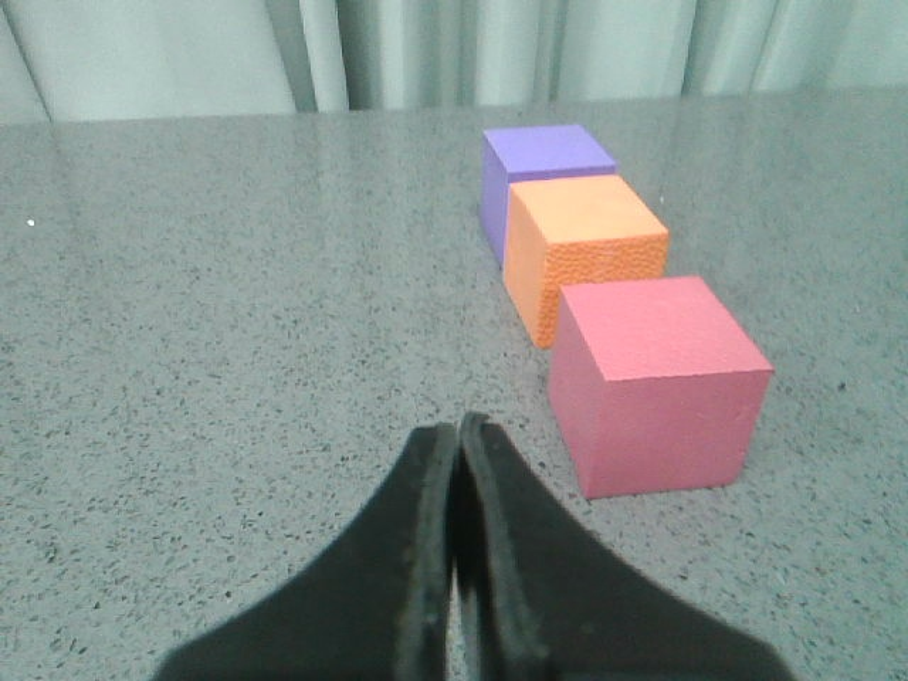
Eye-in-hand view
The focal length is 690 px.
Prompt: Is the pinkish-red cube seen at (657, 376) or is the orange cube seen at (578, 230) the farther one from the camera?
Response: orange cube

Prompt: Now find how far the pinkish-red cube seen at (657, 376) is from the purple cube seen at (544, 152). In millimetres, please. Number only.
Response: 194

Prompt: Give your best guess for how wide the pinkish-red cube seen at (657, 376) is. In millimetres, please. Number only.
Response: 90

